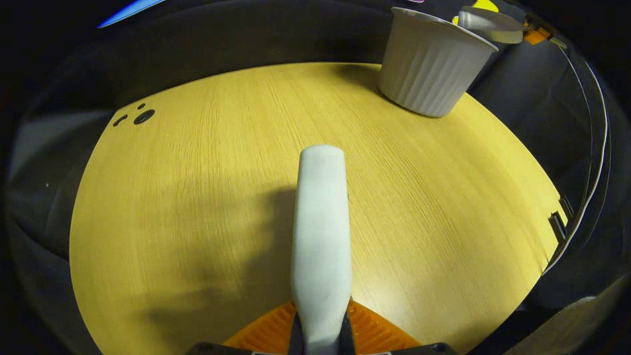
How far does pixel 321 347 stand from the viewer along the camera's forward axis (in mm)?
81

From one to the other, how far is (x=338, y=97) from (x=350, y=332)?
1.324 feet

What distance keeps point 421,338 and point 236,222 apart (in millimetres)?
254

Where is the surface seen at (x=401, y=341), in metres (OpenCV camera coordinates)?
(0.046, 0.095, 0.071)

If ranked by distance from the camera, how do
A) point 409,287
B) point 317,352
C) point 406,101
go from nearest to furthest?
point 317,352 → point 409,287 → point 406,101

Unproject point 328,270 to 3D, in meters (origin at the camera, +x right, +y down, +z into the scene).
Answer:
(0.007, 0.058, 0.107)

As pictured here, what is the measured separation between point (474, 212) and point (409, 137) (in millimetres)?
173

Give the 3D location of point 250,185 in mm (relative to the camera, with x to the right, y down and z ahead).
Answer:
(-77, 9, 245)

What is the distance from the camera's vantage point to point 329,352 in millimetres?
79

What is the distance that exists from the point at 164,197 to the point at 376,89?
46.0 centimetres

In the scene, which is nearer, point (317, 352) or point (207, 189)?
point (317, 352)

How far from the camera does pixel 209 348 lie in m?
0.056

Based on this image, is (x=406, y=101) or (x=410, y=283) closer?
(x=410, y=283)

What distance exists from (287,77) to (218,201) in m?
0.347

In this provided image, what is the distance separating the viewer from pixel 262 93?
14.65 inches

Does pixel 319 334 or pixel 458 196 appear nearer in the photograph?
pixel 319 334

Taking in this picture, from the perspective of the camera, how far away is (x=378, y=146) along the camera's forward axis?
304 mm

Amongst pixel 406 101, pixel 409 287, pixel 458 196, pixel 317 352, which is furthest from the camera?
pixel 406 101

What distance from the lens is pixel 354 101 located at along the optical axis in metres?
0.377

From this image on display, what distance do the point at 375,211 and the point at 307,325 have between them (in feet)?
0.559

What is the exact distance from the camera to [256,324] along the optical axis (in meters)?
0.092

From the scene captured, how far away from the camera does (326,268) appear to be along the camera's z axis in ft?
0.352

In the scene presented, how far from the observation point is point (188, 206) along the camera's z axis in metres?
0.219
